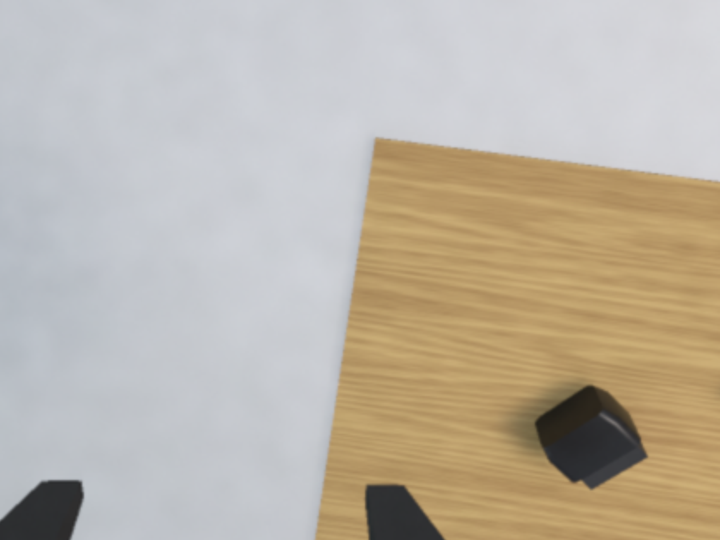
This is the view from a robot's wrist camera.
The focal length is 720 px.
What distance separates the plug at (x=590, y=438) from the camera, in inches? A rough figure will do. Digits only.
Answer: 9
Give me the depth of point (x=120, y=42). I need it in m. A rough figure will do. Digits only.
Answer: 0.21
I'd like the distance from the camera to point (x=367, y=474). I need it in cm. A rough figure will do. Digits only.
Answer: 27
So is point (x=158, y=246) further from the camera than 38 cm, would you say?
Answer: No.
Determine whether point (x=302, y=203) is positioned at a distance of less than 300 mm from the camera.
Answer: Yes.
